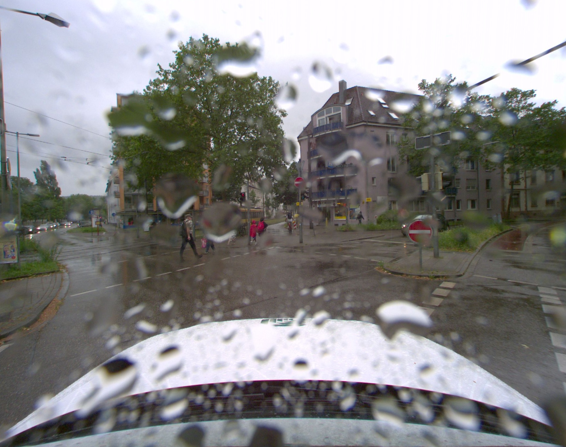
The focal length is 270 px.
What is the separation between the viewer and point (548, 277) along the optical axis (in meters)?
6.36

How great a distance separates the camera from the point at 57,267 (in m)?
9.23

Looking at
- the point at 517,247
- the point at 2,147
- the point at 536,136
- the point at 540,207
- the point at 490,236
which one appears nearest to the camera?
the point at 2,147

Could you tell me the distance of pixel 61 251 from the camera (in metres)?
10.6

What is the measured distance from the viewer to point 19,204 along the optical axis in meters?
3.92

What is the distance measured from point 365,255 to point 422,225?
165cm

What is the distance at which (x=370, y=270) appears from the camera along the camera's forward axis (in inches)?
297

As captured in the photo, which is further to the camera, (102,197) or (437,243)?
(102,197)

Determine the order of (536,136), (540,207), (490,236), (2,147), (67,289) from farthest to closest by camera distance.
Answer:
(540,207), (536,136), (490,236), (2,147), (67,289)

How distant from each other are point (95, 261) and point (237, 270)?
33.1 meters

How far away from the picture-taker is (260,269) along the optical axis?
306 inches

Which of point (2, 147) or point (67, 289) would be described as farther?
point (2, 147)

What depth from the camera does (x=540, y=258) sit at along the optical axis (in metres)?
8.58

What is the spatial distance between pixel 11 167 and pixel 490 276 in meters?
14.4

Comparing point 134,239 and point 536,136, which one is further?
point 536,136

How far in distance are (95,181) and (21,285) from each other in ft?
114

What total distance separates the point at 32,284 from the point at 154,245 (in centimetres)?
2052

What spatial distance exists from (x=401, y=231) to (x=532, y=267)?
3498 mm

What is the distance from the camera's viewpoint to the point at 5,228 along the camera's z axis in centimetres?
386

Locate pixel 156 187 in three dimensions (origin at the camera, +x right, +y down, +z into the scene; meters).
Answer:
(-18.70, -5.22, 39.43)

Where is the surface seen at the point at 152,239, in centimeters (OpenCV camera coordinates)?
(-1135, 135, 2337)

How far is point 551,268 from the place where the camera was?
23.8ft

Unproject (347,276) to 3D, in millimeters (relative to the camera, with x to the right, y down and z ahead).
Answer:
(1790, 1467, 7633)
